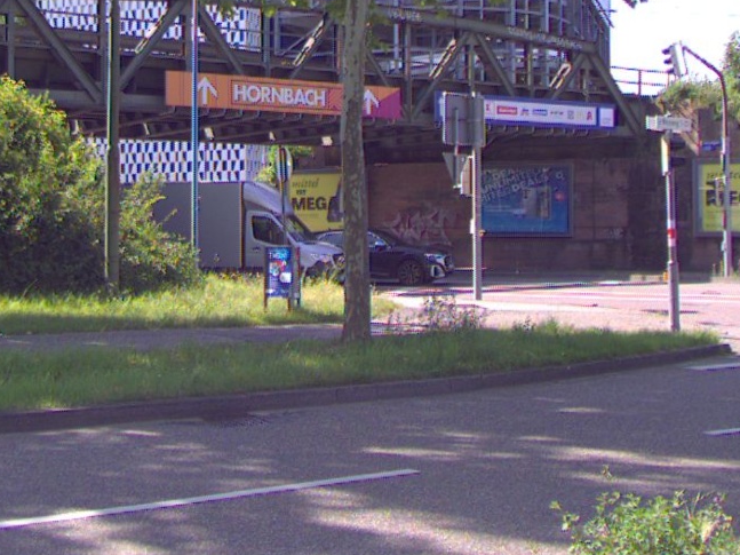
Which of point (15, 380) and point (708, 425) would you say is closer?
point (708, 425)

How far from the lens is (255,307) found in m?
18.9

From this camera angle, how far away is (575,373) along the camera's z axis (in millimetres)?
13027

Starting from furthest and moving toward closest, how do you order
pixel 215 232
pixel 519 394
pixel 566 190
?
pixel 566 190, pixel 215 232, pixel 519 394

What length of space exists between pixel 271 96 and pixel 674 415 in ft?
88.5

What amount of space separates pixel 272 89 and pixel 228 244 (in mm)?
6936

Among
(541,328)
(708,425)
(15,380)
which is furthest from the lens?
(541,328)

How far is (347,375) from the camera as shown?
11.3m

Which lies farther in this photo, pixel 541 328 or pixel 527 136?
pixel 527 136

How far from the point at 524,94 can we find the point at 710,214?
8.63m

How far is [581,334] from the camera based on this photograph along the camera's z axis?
585 inches

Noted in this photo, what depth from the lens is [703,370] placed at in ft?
44.6

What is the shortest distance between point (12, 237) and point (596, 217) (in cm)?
2992

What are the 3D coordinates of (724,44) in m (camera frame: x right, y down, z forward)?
(13.96, -9.12, 48.40)

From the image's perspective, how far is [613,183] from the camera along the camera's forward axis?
46485mm

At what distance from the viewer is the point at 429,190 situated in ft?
159

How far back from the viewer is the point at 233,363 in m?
11.3

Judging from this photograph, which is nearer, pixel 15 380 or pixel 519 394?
pixel 15 380

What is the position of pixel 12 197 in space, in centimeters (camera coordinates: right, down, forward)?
(-710, -150, 2147)

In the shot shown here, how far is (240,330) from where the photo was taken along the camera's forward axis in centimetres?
1484

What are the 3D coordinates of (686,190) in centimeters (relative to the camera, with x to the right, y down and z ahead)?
(1167, -326, 4546)

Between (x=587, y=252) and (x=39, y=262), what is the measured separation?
2939cm

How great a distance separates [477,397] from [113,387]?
3413mm
